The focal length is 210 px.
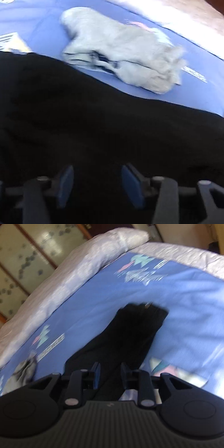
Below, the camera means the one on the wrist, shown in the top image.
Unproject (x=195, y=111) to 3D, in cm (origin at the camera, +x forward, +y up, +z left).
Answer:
(41.8, 0.2, -17.0)

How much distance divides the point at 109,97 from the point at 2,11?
325 millimetres

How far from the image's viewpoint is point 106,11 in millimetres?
621

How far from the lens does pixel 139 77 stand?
0.39 metres

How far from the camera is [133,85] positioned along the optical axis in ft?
1.30

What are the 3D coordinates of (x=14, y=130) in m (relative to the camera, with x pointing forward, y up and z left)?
(0.216, -0.019, 0.105)

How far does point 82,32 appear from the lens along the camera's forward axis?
35.4 centimetres

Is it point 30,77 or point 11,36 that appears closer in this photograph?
point 30,77

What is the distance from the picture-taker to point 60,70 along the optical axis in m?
0.28

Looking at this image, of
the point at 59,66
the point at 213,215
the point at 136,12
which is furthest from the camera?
the point at 136,12

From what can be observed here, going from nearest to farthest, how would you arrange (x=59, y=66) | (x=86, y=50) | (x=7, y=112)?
(x=7, y=112), (x=59, y=66), (x=86, y=50)

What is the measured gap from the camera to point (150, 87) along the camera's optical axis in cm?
39.8

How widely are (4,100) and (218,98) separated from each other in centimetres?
54.6

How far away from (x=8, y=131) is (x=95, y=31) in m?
0.25

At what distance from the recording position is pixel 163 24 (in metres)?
0.73

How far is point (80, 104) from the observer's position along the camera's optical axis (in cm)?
27.0

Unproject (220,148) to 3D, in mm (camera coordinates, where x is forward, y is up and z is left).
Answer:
(387, -71, -216)

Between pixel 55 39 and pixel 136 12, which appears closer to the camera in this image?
pixel 55 39

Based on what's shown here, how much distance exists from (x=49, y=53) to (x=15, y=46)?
0.204ft

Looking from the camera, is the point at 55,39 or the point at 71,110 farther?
the point at 55,39

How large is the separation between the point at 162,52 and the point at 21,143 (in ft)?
1.12

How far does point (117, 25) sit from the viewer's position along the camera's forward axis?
452 millimetres
